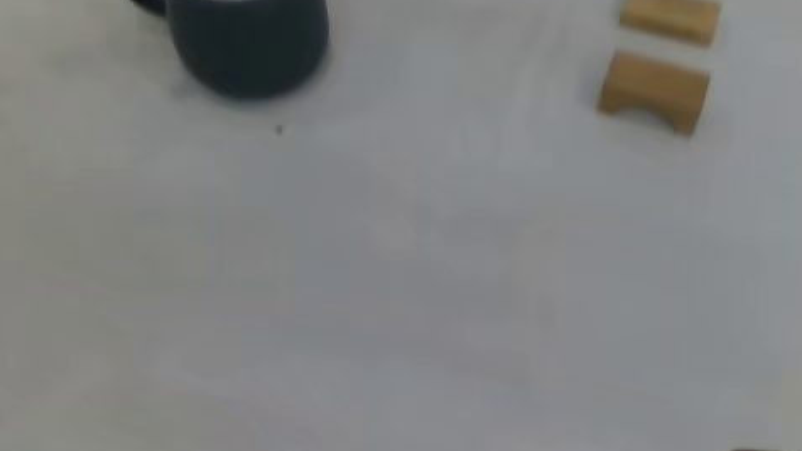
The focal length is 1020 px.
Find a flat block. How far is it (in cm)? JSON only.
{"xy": [671, 10], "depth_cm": 67.0}
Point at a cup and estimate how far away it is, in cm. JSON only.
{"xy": [247, 32], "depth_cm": 57.6}
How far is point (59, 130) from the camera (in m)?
0.609
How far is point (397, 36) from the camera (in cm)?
66.0
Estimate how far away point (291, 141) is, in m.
0.612
